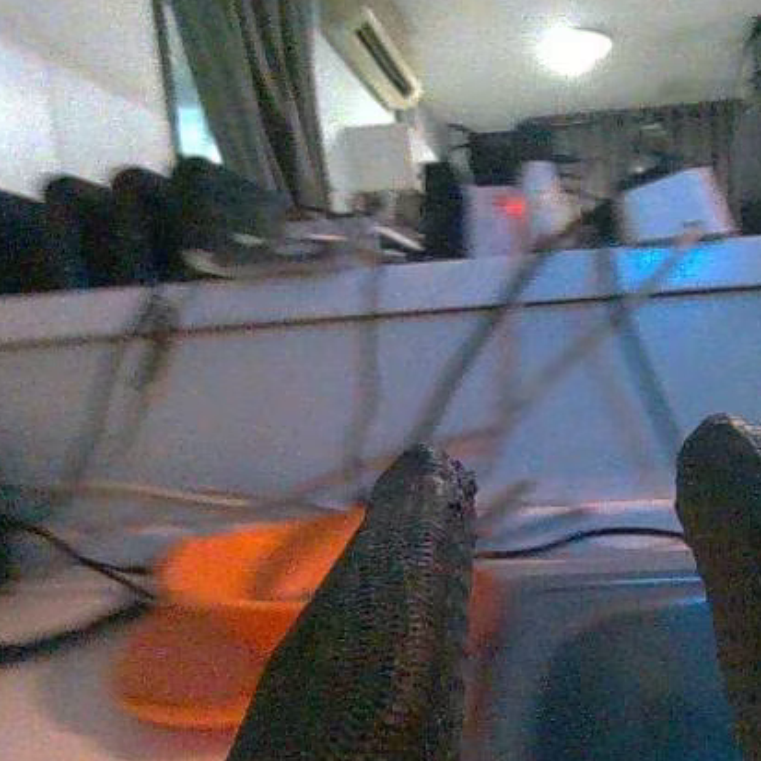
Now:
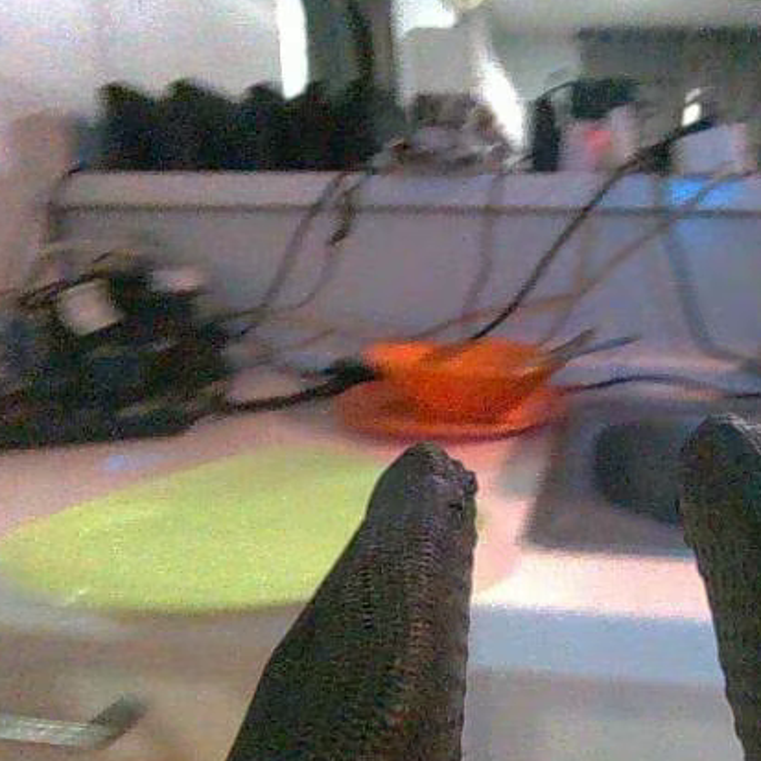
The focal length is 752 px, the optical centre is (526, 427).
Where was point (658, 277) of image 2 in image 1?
[616, 390]
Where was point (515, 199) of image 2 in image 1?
[404, 300]
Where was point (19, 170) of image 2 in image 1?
out of view
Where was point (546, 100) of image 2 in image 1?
[443, 168]
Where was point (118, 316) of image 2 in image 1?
out of view
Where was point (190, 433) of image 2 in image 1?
out of view
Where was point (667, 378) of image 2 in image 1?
[645, 531]
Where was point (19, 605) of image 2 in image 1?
out of view
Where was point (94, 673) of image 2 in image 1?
out of view
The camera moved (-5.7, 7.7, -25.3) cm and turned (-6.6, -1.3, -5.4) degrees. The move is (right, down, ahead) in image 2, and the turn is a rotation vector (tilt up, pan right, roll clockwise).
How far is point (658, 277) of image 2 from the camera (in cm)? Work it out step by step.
Match in image 1: (616, 390)
Lens distortion: small
Corrected for the turn = (616, 390) rotated by (6.6, 1.3, 5.4) degrees = (642, 312)
Disparity in y = 312 - 277 = 35 px
Pixels from centre = 312 - 427 = -115 px
Depth = (focal length * move down - pixels from centre * move ahead) / disparity = (752 * 7.7 - (-115) * (-25.3)) / 35 = (5790.4 - 2909.5) / 35 = 2880.9 / 35 = 82.3 cm
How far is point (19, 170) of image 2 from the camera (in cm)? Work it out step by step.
Match in image 1: out of view, so can't triangulate
Estimated depth ~ 85.5 cm
